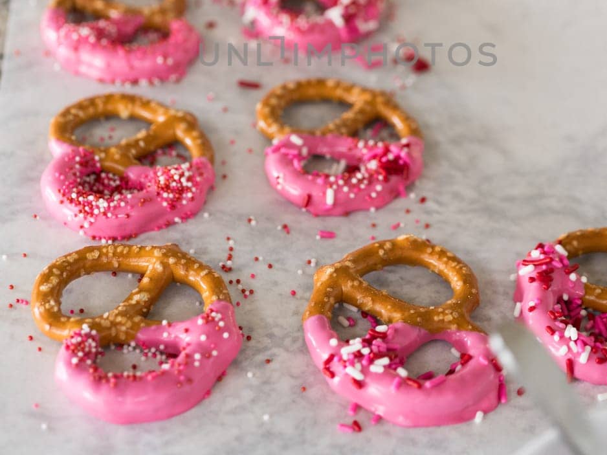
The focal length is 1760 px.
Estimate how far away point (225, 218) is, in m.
0.614
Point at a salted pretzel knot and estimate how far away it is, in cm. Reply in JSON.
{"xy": [136, 299], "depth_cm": 57.0}
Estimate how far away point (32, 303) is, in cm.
57.2
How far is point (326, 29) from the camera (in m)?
0.689
